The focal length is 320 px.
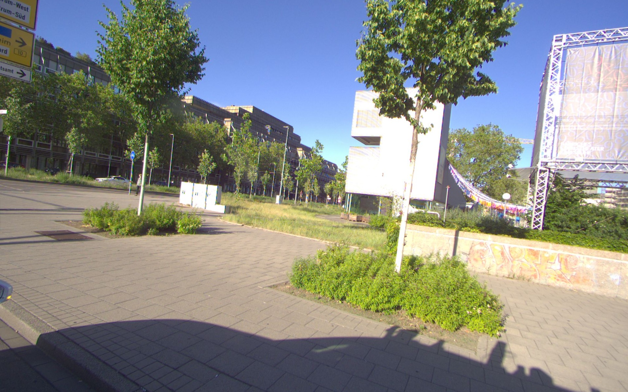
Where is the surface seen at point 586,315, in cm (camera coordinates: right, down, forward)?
(440, 173, 524)

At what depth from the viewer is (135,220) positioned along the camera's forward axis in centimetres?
772

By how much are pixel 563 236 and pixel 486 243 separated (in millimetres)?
5933

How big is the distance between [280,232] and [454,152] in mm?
75040

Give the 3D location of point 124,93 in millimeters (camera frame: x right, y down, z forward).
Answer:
(-4867, -2725, 8207)

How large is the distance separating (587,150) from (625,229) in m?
3.18

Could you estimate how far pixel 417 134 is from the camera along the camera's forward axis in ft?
17.3

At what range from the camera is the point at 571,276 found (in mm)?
7143

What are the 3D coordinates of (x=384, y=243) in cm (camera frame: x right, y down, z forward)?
(235, 126, 1097)

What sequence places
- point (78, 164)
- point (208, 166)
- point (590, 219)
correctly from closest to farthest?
point (590, 219)
point (208, 166)
point (78, 164)

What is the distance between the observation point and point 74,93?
2073 inches

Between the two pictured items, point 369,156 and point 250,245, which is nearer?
point 250,245

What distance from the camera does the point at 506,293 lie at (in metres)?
6.10

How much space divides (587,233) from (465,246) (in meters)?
7.92

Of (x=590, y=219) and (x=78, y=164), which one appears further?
(x=78, y=164)

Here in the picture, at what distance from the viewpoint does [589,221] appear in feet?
40.7

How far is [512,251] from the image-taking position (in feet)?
25.3

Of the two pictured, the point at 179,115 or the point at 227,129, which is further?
the point at 227,129

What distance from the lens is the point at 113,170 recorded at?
223ft

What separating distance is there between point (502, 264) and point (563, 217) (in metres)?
7.61

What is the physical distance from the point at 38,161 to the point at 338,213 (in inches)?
2236

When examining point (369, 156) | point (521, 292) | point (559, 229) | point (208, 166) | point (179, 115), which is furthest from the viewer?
point (208, 166)

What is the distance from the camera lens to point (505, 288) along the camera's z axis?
6482 millimetres
